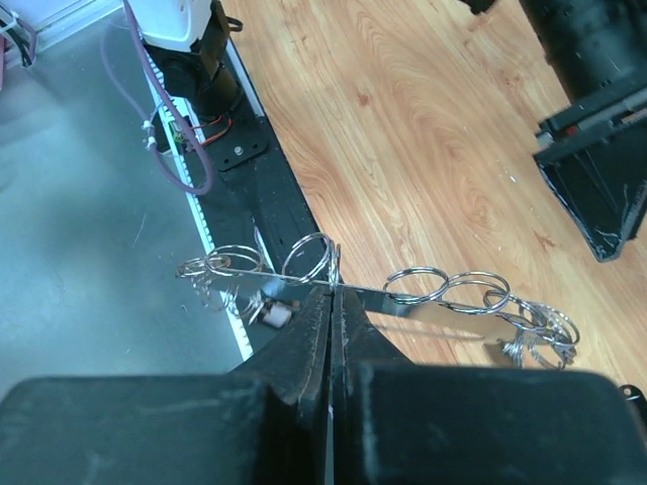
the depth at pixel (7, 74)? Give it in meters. 0.678 m
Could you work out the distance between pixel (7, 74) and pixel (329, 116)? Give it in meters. 0.533 m
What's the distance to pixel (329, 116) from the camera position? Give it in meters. 0.531 m
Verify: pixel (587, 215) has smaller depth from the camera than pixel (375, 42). Yes
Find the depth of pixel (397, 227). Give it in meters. 0.472 m
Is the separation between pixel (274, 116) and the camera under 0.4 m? No
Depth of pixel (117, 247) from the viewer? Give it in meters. 0.543 m
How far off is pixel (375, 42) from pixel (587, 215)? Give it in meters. 0.373 m
